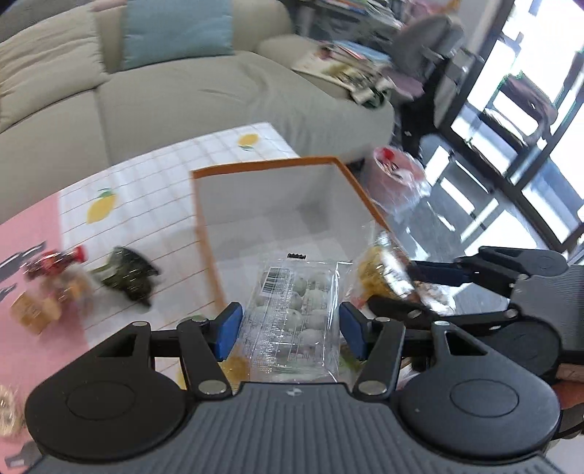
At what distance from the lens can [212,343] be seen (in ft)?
0.313

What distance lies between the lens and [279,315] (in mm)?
137

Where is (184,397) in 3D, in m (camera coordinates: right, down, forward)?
(-0.026, 0.037, 0.054)

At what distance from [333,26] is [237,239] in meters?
1.439

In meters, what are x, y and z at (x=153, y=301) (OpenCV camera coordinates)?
(-0.182, 0.076, 0.318)

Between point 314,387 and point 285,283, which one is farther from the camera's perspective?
point 285,283

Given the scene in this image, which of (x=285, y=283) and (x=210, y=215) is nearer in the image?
(x=285, y=283)

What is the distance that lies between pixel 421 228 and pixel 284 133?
1.065 m

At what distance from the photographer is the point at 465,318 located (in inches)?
4.63

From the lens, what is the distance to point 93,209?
14.74 inches

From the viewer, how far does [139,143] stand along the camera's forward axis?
1.641 ft

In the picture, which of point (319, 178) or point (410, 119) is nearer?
point (319, 178)

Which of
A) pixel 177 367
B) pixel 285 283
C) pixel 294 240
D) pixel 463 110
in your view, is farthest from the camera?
pixel 463 110

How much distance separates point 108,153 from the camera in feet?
1.590

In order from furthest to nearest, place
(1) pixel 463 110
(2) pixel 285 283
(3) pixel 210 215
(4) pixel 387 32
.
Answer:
(1) pixel 463 110 > (4) pixel 387 32 > (3) pixel 210 215 > (2) pixel 285 283

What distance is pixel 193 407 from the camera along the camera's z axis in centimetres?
5.2

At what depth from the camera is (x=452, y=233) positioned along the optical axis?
149.1 centimetres

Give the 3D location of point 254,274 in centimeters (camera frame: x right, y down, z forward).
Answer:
(-5.4, 4.3, 37.5)

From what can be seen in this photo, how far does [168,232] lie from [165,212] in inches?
1.70

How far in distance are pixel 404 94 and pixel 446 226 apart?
0.881m

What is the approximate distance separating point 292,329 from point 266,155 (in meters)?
0.471

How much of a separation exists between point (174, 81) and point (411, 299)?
84.7 cm

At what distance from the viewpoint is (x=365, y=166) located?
1.002 metres
